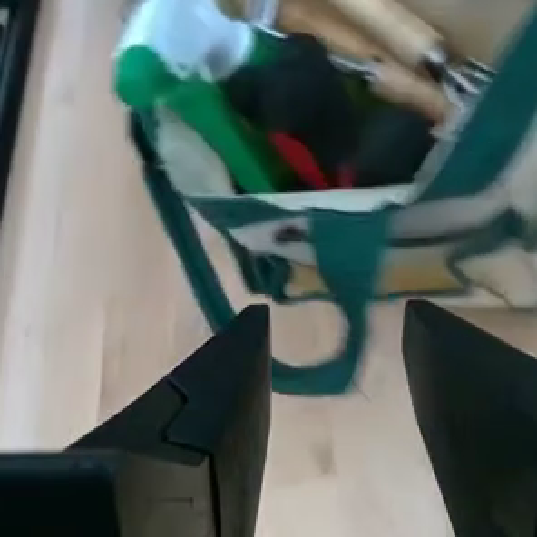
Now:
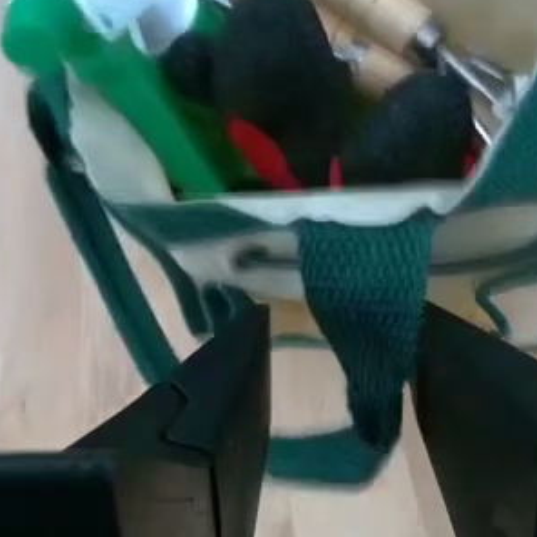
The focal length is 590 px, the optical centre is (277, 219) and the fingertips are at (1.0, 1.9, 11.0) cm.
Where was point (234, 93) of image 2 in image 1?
[275, 114]
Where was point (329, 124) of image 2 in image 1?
[345, 133]
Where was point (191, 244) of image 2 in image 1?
[238, 228]
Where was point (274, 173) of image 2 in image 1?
[305, 168]
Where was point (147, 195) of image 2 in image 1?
[213, 188]
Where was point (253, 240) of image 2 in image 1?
[285, 222]
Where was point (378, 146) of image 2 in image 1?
[373, 153]
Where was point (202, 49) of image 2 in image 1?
[252, 80]
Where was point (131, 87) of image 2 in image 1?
[202, 111]
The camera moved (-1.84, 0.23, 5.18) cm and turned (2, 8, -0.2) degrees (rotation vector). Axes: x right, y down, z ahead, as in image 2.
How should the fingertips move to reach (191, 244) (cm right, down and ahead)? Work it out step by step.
Same point in image 1: (238, 228)
Lens distortion: small
Corrected for the turn = (238, 228) rotated by (-2, -8, 0.2) degrees = (154, 249)
Disparity in x = 154 - 191 = -37 px
Pixels from centre = 154 - 277 = -123 px
Depth = (focal length · move right - pixels from centre · move ahead) / disparity = (590 · (-1.84) - (-123) · 5.18) / (-37) = (-1085.6 - (-637.14)) / (-37) = -448.46 / (-37) = 12.1 cm
Right of the camera = (x - centre x) · depth / focal length = (191 - 277) · 12.1 / 590 = -1.8 cm
Down from the camera = (y - centre y) · depth / focal length = (244 - 219) · 12.1 / 590 = 0.5 cm
Offset = (right, down, depth) - fingertips = (-1.8, 0.5, 12.1) - (1.0, 1.9, 11.0) = (-2.8, -1.4, 1.1) cm
If I closed now, would that point be between the fingertips? no
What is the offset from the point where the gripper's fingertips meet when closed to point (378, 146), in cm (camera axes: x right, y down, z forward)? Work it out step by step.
Same point in image 1: (373, 153)
Lens distortion: small
Corrected for the turn = (373, 153) rotated by (-2, -8, 0.2) degrees = (290, 175)
Disparity in x = 290 - 378 = -88 px
Pixels from centre = 290 - 277 = 13 px
Depth = (focal length · move right - pixels from centre · move ahead) / disparity = (590 · (-1.84) - 13 · 5.18) / (-88) = (-1085.6 - 67.34) / (-88) = -1152.94 / (-88) = 13.1 cm
Right of the camera = (x - centre x) · depth / focal length = (378 - 277) · 13.1 / 590 = 2.2 cm
Down from the camera = (y - centre y) · depth / focal length = (146 - 219) · 13.1 / 590 = -1.6 cm
Offset = (right, down, depth) - fingertips = (2.2, -1.6, 13.1) - (1.0, 1.9, 11.0) = (1.2, -3.5, 2.1) cm
If I closed now, would that point be between the fingertips? no
